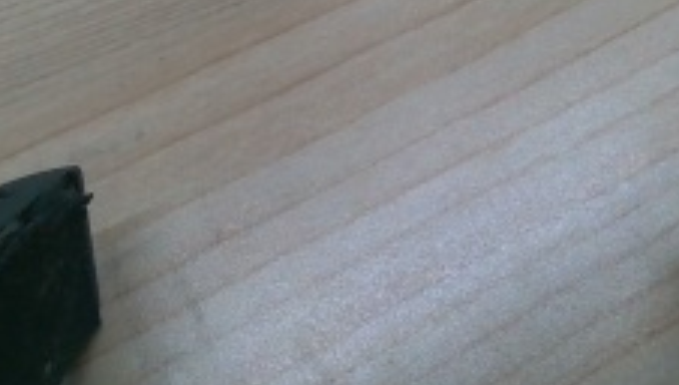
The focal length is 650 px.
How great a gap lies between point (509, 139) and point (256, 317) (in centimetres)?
5.0

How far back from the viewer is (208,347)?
0.10m

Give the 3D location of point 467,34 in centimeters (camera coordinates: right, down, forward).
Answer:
(2.3, -2.9, 11.7)

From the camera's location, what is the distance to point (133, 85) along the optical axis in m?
0.11

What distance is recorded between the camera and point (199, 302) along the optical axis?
0.323 feet

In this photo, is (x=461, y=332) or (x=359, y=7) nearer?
(x=461, y=332)

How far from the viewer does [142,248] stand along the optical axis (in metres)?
0.10

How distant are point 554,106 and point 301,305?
2.13 inches

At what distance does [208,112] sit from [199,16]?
0.069 feet

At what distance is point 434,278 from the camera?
9.9 cm

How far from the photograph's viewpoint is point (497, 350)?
9.5 centimetres

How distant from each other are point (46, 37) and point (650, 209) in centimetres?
10.8

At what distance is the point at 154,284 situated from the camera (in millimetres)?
100

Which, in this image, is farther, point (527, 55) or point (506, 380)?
point (527, 55)

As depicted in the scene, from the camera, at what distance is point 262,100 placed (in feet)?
0.37

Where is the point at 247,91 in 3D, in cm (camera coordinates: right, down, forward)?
(-1.6, -1.8, 11.3)

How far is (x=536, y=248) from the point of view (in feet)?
0.33

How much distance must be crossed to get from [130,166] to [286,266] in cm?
3.1

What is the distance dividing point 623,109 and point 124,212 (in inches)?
3.33

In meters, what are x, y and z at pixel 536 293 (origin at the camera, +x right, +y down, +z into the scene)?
(0.029, 0.015, 0.098)
